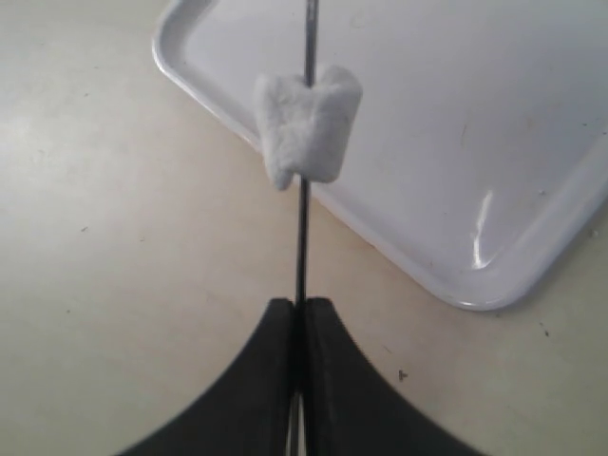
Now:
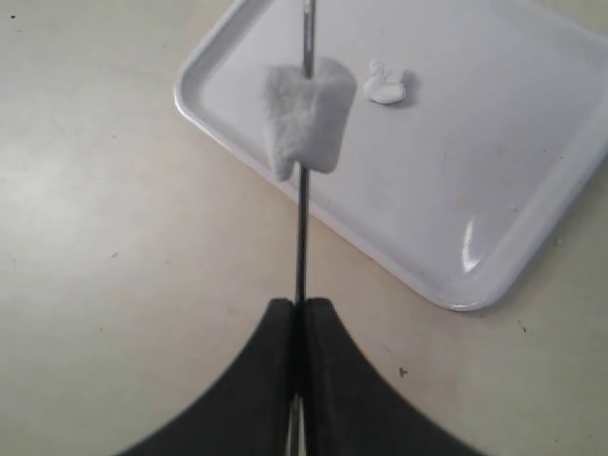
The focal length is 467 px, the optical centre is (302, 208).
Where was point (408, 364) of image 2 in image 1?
[409, 366]
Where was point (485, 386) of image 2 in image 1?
[497, 396]
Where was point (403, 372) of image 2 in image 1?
[402, 376]
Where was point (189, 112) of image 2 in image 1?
[169, 69]
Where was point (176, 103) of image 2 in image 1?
[155, 58]
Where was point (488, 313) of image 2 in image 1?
[505, 313]
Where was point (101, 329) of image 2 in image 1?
[69, 312]
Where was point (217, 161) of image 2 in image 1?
[200, 126]
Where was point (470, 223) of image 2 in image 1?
[490, 208]
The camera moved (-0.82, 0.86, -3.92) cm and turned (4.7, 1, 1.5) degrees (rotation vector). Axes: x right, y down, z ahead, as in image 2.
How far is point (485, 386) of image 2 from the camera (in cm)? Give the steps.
In image 1: (497, 396)
Lens distortion: small
Corrected for the turn = (497, 396) rotated by (-4.7, -1, -1.5) degrees = (500, 435)
Parallax in y = 435 − 386 = 49 px
Pixels from centre = 435 − 208 = 227 px
Depth = (focal length × move down − pixels from centre × move ahead) / parallax = (467 × 0.86 − 227 × (-3.92)) / 49 = (401.62 − (-889.84)) / 49 = 1291.46 / 49 = 26.4 cm
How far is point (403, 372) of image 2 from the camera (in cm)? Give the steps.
In image 1: (402, 376)
Lens distortion: small
Corrected for the turn = (402, 376) rotated by (-4.7, -1, -1.5) degrees = (402, 417)
Parallax in y = 417 − 372 = 45 px
Pixels from centre = 417 − 208 = 209 px
Depth = (focal length × move down − pixels from centre × move ahead) / parallax = (467 × 0.86 − 209 × (-3.92)) / 45 = (401.62 − (-819.28)) / 45 = 1220.9 / 45 = 27.1 cm
